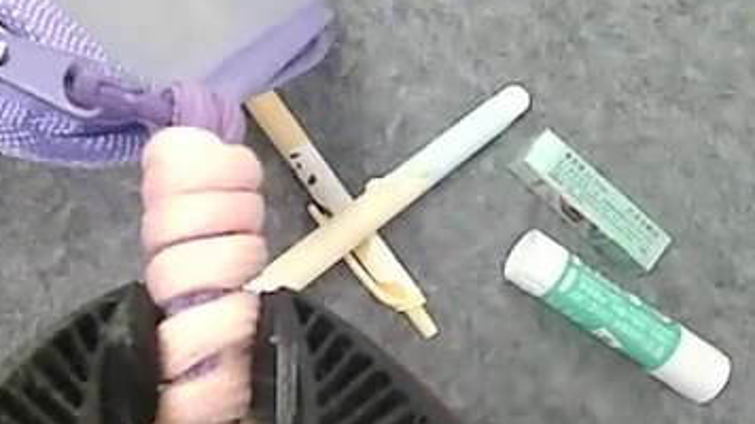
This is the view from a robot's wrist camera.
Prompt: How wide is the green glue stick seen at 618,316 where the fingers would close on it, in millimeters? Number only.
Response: 19

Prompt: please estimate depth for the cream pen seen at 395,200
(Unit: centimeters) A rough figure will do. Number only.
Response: 32

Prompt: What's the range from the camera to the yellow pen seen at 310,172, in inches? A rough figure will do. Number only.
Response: 13

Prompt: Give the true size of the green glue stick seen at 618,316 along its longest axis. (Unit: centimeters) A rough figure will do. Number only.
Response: 8

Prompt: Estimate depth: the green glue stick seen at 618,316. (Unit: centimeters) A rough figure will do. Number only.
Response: 32

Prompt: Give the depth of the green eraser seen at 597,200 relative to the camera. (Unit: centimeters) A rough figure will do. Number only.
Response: 34

